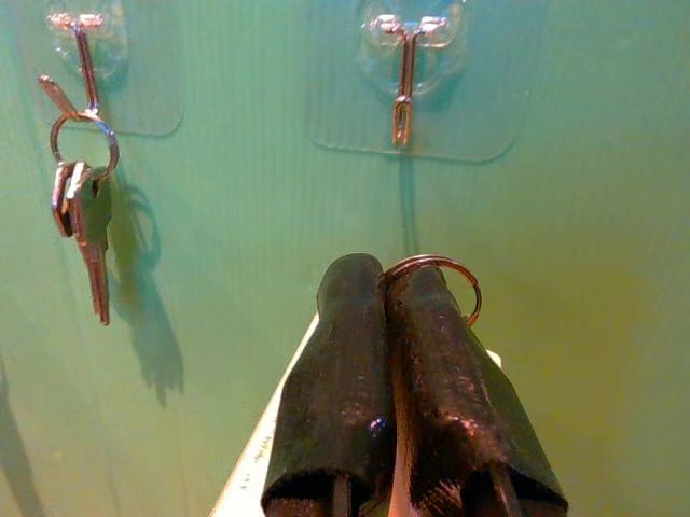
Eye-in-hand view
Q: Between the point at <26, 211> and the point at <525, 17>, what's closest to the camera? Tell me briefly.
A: The point at <525, 17>, it seems.
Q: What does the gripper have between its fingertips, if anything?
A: It is holding a metal ring between its fingertips.
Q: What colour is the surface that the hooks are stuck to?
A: The surface is green.
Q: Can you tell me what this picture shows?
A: Two dark gripper fingers pinch a metal ring in front of a wall with two clear-backed metal hooks, the left one holding keys and the right one empty.
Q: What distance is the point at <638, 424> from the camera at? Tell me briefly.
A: Roughly 13.2 centimetres from the viewpoint.
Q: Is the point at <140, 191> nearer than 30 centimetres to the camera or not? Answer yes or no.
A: yes
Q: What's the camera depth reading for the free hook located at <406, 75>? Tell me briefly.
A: Around 11.0 centimetres.
